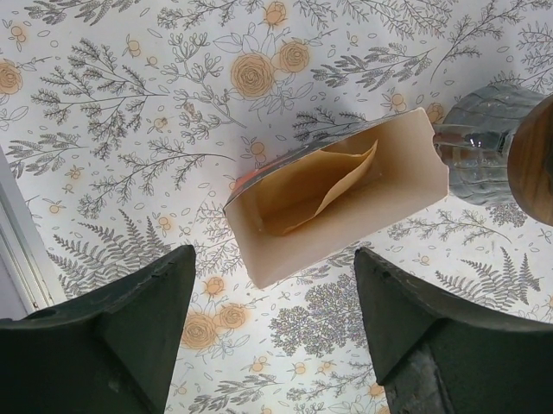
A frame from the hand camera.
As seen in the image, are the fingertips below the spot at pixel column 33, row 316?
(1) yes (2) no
(2) no

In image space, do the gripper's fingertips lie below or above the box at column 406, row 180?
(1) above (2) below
(2) below

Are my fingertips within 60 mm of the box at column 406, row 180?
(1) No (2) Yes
(1) No

